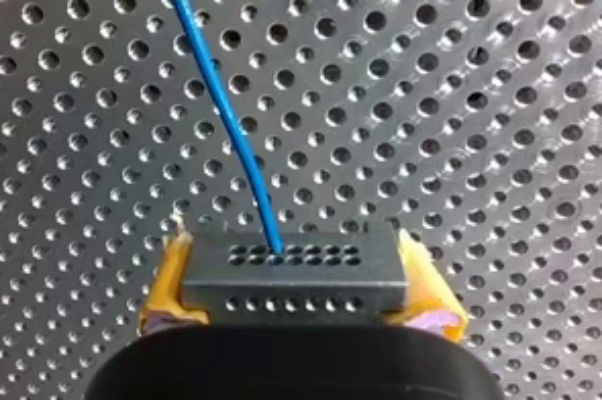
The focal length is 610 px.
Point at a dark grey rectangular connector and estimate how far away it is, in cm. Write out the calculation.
Pixel: (333, 282)
Edges: (184, 279), (402, 274)
Size in the image = √((402 − 184)² + (279 − 274)²) = 218 px
True size ≈ 4.0 cm
Distance from the camera = focal length × true size ÷ size in the image = 610 × 4.0 ÷ 218 = 11.2 cm
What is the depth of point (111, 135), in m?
0.284
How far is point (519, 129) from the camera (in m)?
0.269
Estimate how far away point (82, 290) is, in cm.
33.4
